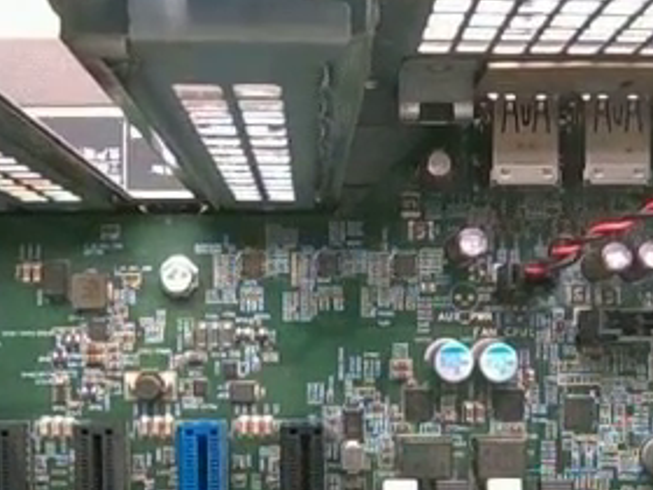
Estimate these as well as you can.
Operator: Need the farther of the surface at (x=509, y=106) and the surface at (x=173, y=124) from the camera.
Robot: surface at (x=509, y=106)
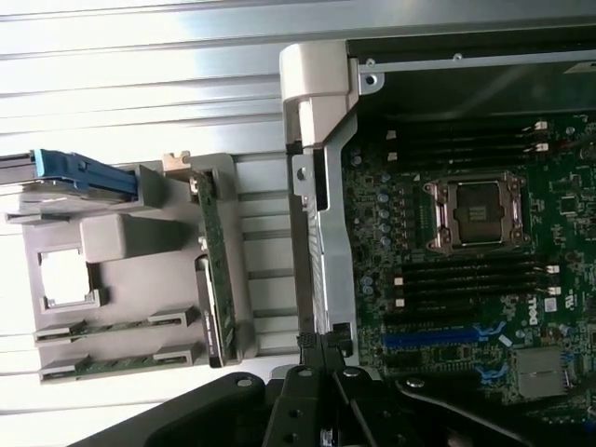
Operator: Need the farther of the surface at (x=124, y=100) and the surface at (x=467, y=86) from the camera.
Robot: surface at (x=124, y=100)
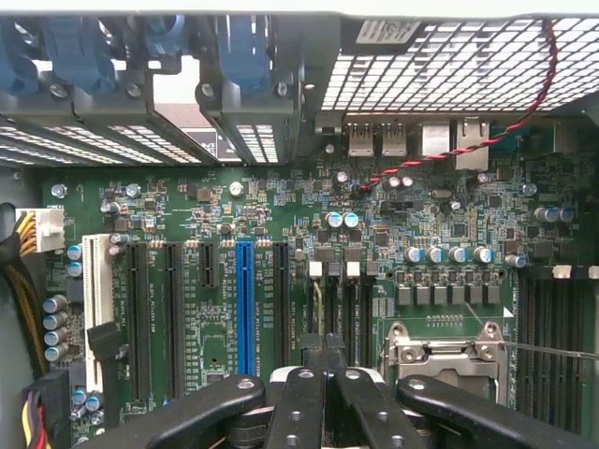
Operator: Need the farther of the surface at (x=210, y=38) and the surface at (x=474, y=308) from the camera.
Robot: surface at (x=474, y=308)
